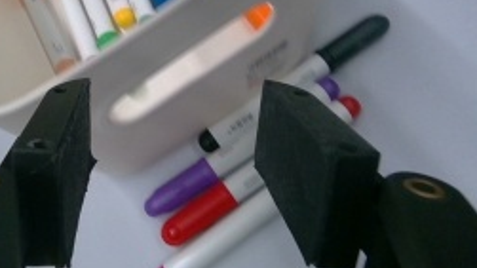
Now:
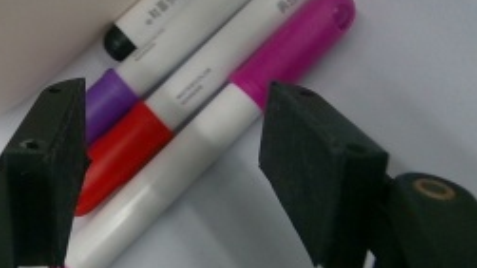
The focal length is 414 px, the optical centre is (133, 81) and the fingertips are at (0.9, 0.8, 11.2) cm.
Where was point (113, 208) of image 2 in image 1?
[196, 244]
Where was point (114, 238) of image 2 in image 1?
[195, 263]
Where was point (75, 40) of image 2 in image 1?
[183, 138]
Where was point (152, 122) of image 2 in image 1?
[226, 195]
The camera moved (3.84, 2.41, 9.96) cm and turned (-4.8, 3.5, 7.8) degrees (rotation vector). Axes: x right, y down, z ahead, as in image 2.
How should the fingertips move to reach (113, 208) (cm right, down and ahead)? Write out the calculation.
Match in image 1: (196, 244)
Lens distortion: small
With the camera's turn undone = (196, 244) rotated by (4.8, -3.5, -7.8) degrees = (187, 196)
Parallax in x = 187 − 113 = 74 px
Pixels from centre = 187 − 133 = 54 px
Depth = (focal length × move right − pixels from centre × move ahead) / parallax = (414 × 3.84 − 54 × 9.96) / 74 = (1589.76 − 537.84) / 74 = 1051.92 / 74 = 14.2 cm
Right of the camera = (x − centre x) × depth / focal length = (113 − 133) × 14.2 / 414 = -0.7 cm
Down from the camera = (y − centre y) × depth / focal length = (208 − 81) × 14.2 / 414 = 4.4 cm
Offset = (right, down, depth) − fingertips = (-0.7, 4.4, 14.2) − (0.9, 0.8, 11.2) = (-1.6, 3.6, 3.0) cm
Between the fingers? no
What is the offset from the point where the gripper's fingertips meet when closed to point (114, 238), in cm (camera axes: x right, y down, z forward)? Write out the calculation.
Match in image 1: (195, 263)
Lens distortion: small
With the camera's turn undone = (195, 263) rotated by (4.8, -3.5, -7.8) degrees = (189, 214)
Parallax in x = 189 − 114 = 75 px
Pixels from centre = 189 − 133 = 56 px
Depth = (focal length × move right − pixels from centre × move ahead) / parallax = (414 × 3.84 − 56 × 9.96) / 75 = (1589.76 − 557.76) / 75 = 1032 / 75 = 13.8 cm
Right of the camera = (x − centre x) × depth / focal length = (114 − 133) × 13.8 / 414 = -0.6 cm
Down from the camera = (y − centre y) × depth / focal length = (238 − 81) × 13.8 / 414 = 5.2 cm
Offset = (right, down, depth) − fingertips = (-0.6, 5.2, 13.8) − (0.9, 0.8, 11.2) = (-1.5, 4.4, 2.6) cm
Between the fingers? no
